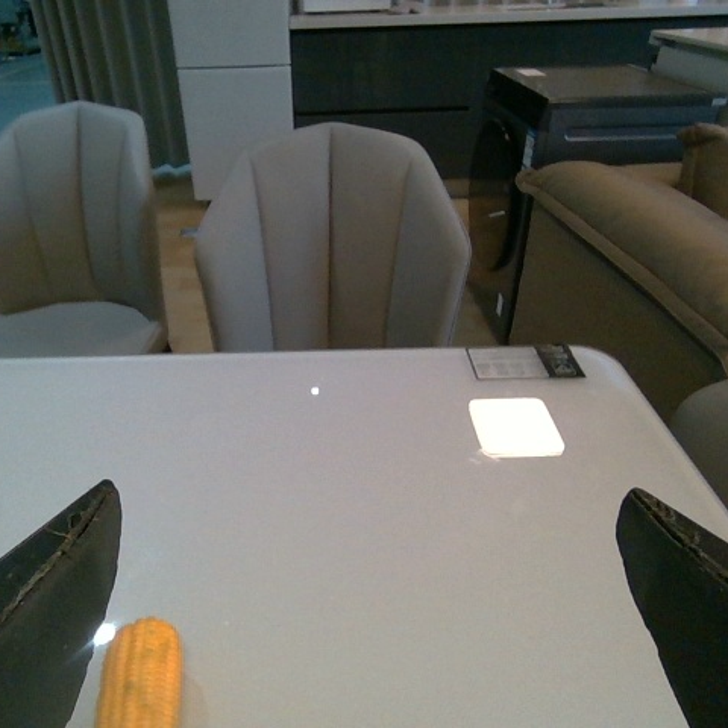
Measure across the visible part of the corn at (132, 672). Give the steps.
Real size ≈ 4.8 cm
Edge pixels: (102, 672), (182, 672)
Size in the image = 182 − 102 = 80 px
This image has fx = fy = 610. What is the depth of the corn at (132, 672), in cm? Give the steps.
Distance from the camera = focal length × real size / size in the image = 610 × 4.8 / 80 = 36.6 cm
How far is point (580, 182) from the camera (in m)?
1.541
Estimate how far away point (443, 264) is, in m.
1.054
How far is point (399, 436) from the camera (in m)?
0.681
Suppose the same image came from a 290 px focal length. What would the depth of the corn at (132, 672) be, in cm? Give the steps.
Distance from the camera = focal length × real size / size in the image = 290 × 4.8 / 80 = 17.4 cm
